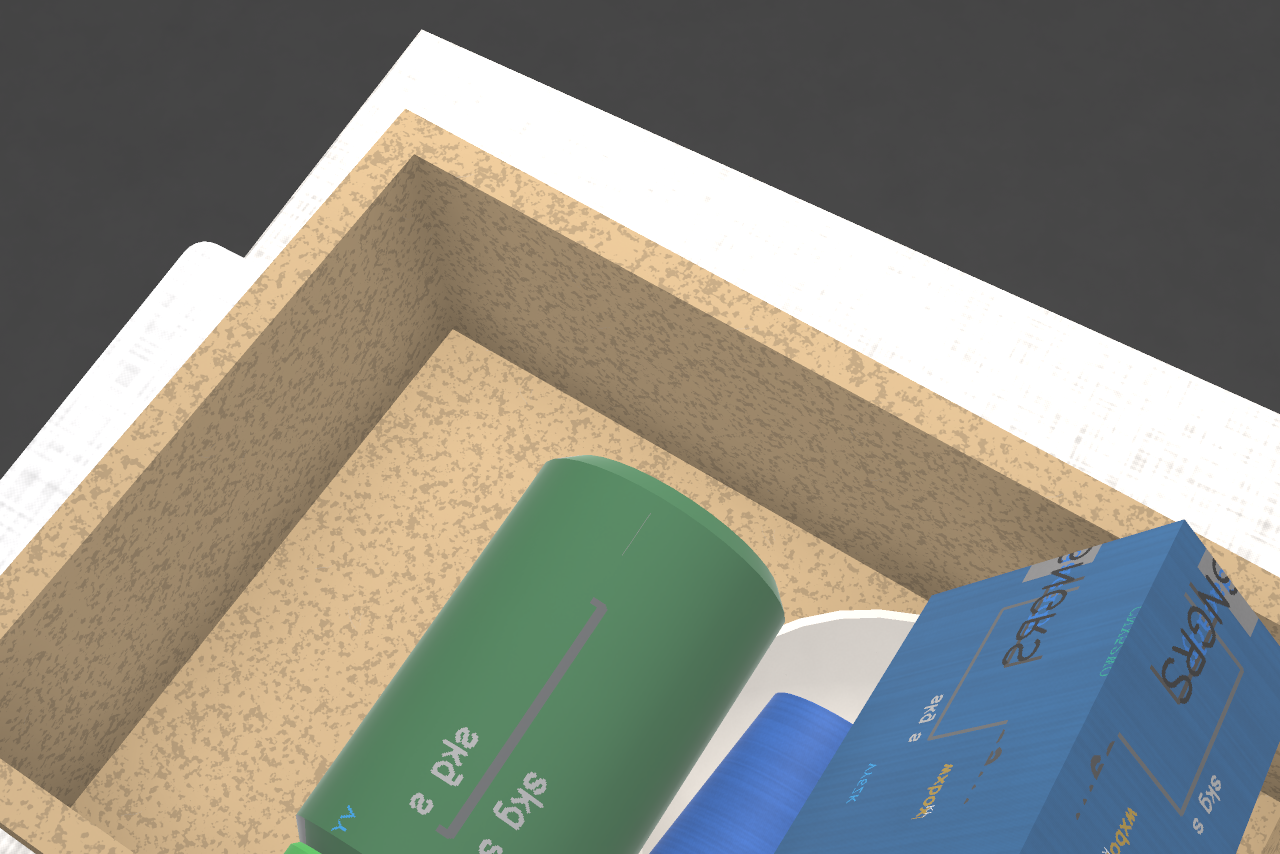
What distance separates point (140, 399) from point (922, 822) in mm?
380

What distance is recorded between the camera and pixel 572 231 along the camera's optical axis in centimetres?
58.8

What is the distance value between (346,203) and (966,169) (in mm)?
1343

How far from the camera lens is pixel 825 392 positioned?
0.569 meters

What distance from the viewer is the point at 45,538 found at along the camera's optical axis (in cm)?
54.2

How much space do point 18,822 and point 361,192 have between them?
22.6 centimetres

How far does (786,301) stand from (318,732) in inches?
9.72

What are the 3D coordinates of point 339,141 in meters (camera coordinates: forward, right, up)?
(0.754, -0.126, 0.120)

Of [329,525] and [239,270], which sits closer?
[329,525]

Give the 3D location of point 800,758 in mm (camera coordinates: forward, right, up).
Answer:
(523, 47, -97)

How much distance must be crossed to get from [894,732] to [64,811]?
233 mm

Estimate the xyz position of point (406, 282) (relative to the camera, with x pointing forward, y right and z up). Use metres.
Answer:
(0.649, -0.085, 0.052)

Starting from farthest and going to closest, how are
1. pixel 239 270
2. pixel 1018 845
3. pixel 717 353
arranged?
pixel 239 270 → pixel 717 353 → pixel 1018 845

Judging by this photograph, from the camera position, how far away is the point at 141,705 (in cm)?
63.2

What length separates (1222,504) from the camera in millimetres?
670

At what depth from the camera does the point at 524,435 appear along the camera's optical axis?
2.250ft

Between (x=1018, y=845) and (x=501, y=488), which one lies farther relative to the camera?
(x=501, y=488)

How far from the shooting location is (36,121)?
74.87 inches

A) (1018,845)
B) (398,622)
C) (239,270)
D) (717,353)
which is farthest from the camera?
(239,270)

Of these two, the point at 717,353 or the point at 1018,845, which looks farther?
the point at 717,353

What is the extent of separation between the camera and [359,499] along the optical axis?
67.5 cm

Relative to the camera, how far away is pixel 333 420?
65.3 centimetres

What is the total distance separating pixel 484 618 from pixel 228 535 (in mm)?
174
